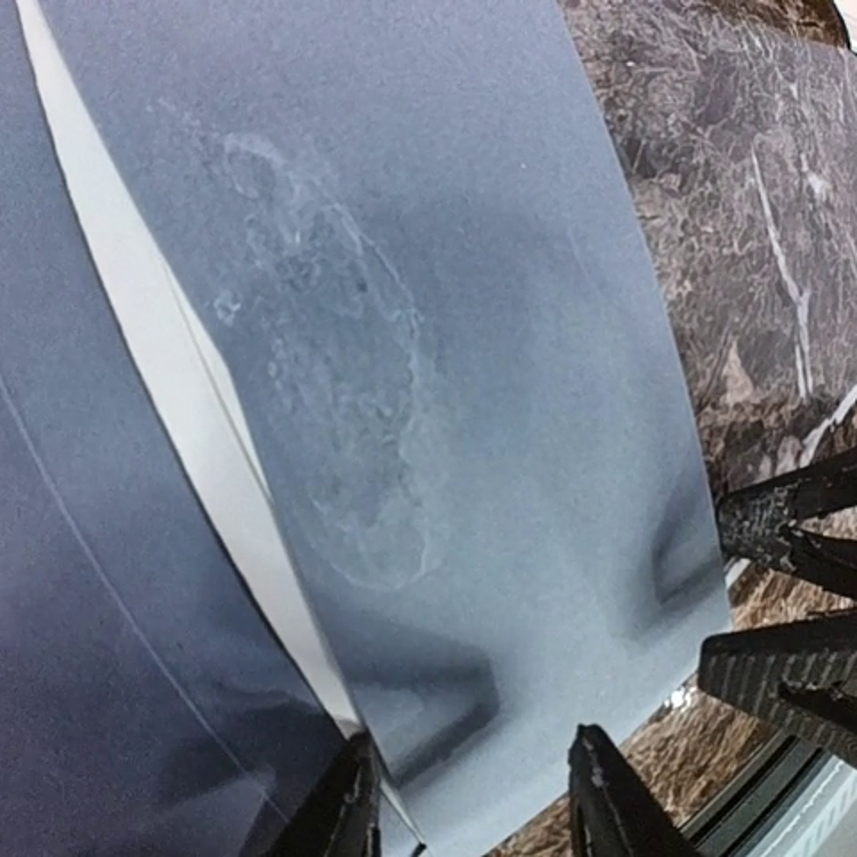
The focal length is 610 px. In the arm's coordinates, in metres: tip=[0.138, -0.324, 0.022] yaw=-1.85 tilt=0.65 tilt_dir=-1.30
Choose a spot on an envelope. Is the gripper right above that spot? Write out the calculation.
Envelope: at (445, 357)
Going straight down, the gripper lands at: (447, 729)
Error right in the image ≈ 0.002 m
Error up in the image ≈ 0.065 m
Image right, in the arm's axes = (cos(yaw), sin(yaw)) = (cos(-1.85), sin(-1.85)) = (-0.276, -0.961)
Image up, in the arm's axes = (-sin(yaw), cos(yaw)) = (0.961, -0.276)
Move = error right × image right + error up × image up = 0.002 × (-0.276, -0.961) + 0.065 × (0.961, -0.276) = (0.062, -0.020) m
Target = tip + move = (0.138, -0.324) + (0.062, -0.020) = (0.200, -0.344) m
Distance to move = √(0.062² + (-0.020)²) = 0.065 m
Lined up (within 0.02 m)? 0.065 ≥ 0.02, so no
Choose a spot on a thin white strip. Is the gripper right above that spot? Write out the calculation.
Thin white strip: at (177, 411)
Going straight down, the gripper lands at: (447, 729)
Error right in the image ≈ -0.039 m
Error up in the image ≈ 0.060 m
Image right, in the arm's axes = (cos(yaw), sin(yaw)) = (cos(-1.85), sin(-1.85)) = (-0.276, -0.961)
Image up, in the arm's axes = (-sin(yaw), cos(yaw)) = (0.961, -0.276)
Move = error right × image right + error up × image up = -0.039 × (-0.276, -0.961) + 0.060 × (0.961, -0.276) = (0.068, 0.021) m
Target = tip + move = (0.138, -0.324) + (0.068, 0.021) = (0.206, -0.303) m
Distance to move = √(0.068² + 0.021²) = 0.071 m
Lined up (within 0.02 m)? 0.071 ≥ 0.02, so no
